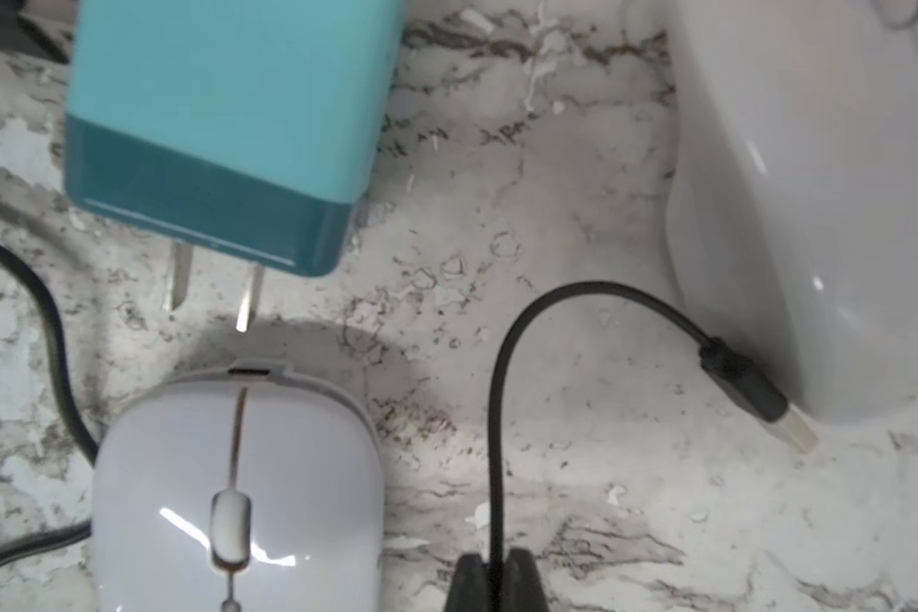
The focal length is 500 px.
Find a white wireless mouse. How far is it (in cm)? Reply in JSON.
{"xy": [240, 472], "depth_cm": 9.6}
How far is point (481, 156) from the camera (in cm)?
10.1
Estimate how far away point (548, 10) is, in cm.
9.4
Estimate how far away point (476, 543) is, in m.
0.131
